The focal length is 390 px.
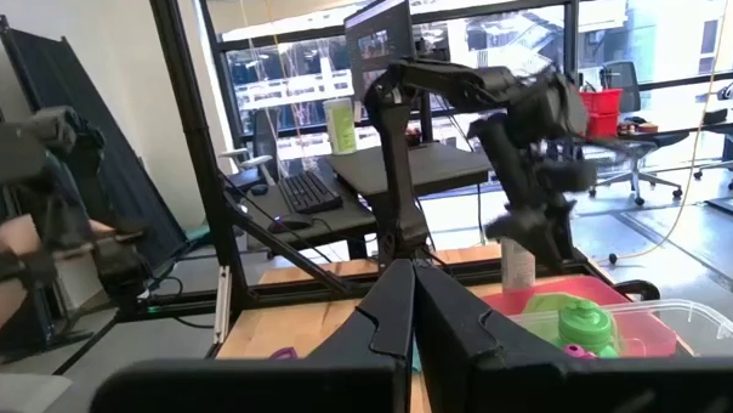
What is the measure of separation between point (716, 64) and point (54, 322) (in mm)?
5451

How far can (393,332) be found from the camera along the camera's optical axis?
65mm

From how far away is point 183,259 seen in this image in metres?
3.319

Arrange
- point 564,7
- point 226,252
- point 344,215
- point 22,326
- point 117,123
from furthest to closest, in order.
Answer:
point 564,7
point 117,123
point 22,326
point 344,215
point 226,252

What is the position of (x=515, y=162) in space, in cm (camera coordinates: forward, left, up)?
(47.4, -18.2, 5.4)

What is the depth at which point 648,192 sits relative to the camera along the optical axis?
3.359 metres

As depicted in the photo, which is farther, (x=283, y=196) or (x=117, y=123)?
(x=117, y=123)

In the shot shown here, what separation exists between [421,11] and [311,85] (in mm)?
1174

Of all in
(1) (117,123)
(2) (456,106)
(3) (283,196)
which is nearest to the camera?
(2) (456,106)

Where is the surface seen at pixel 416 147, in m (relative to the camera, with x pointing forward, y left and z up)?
(1.566, -0.202, 0.235)

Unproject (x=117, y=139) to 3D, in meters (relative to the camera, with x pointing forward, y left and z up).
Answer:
(2.925, 1.830, 0.495)

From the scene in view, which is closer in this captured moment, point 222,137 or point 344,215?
point 344,215

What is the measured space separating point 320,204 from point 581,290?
0.763 meters

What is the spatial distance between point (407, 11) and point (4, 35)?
2324mm

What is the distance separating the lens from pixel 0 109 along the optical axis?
7.535 feet

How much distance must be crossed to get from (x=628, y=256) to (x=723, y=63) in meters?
2.358

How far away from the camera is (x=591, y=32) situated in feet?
11.315

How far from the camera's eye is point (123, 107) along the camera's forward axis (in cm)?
320.5

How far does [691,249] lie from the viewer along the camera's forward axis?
2.404m

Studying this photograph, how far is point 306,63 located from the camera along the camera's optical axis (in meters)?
3.587

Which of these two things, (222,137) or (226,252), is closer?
(226,252)

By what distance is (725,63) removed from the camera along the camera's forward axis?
335.0cm

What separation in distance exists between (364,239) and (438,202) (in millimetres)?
2767
